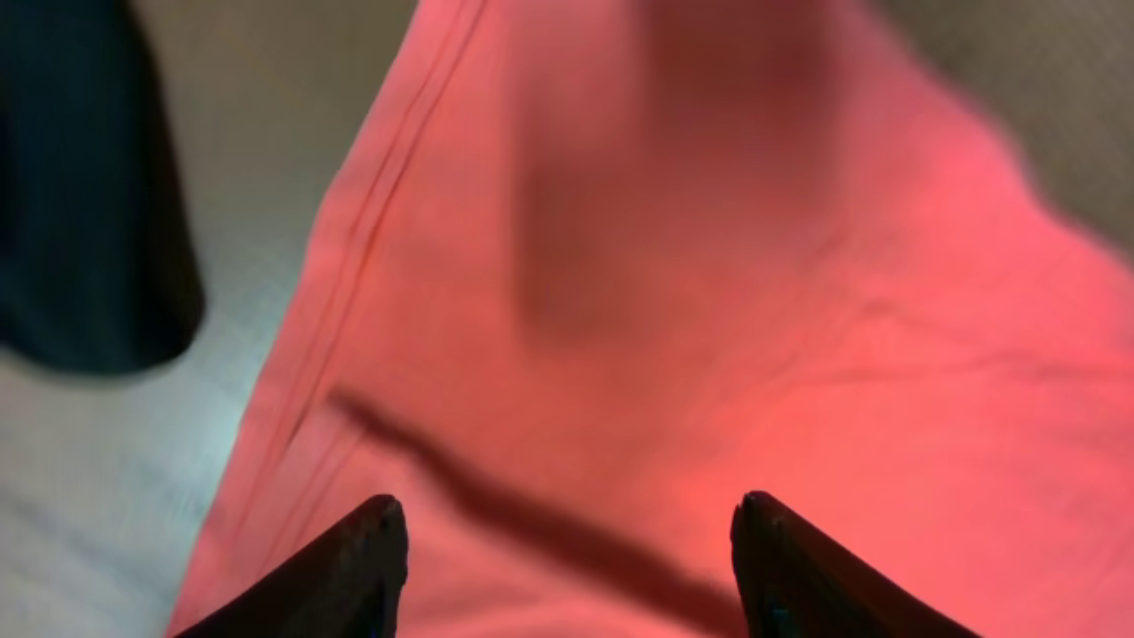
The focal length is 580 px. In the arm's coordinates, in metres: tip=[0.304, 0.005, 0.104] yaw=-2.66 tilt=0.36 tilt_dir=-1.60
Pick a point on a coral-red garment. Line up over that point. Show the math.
Coral-red garment: at (699, 275)
Going straight down, the gripper lands at: (509, 368)
Gap right in the image ≈ 0.069 m
Gap up in the image ≈ 0.034 m
Image right, in the arm's axes = (cos(yaw), sin(yaw)) = (cos(-2.66), sin(-2.66)) = (-0.886, -0.463)
Image up, in the arm's axes = (-sin(yaw), cos(yaw)) = (0.463, -0.886)
Move = gap right * image right + gap up * image up = 0.069 * (-0.886, -0.463) + 0.034 * (0.463, -0.886) = (-0.045, -0.062) m
Goal = tip + move = (0.304, 0.005) + (-0.045, -0.062) = (0.259, -0.057) m
Length of the move = sqrt((-0.045)^2 + (-0.062)^2) = 0.077 m
Already lined up (within 0.02 m)? 0.077 >= 0.02, so no
